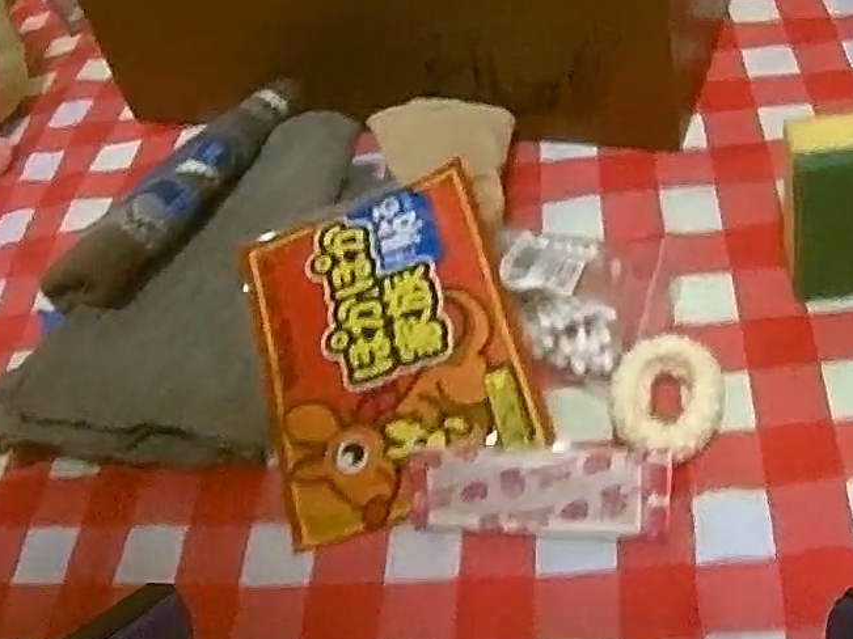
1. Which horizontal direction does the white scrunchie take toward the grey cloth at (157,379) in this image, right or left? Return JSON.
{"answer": "left"}
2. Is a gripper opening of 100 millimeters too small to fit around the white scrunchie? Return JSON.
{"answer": false}
